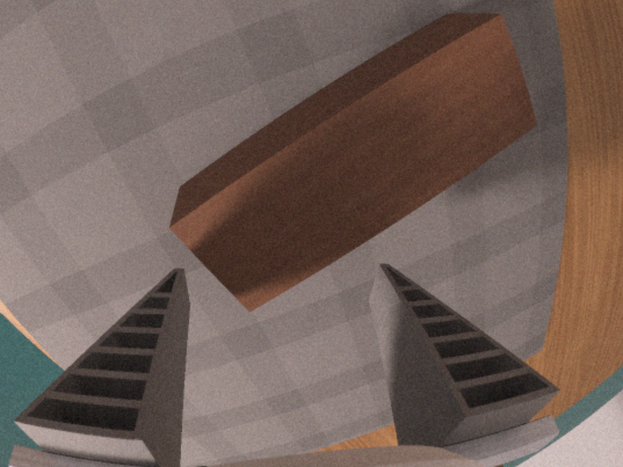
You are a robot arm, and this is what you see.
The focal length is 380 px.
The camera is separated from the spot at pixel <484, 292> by 18 centimetres.
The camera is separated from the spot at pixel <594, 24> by 12 centimetres.
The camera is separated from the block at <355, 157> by 9 centimetres.
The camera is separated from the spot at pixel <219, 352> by 16 centimetres.
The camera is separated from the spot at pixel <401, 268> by 16 centimetres.
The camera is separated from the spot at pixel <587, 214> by 17 centimetres.
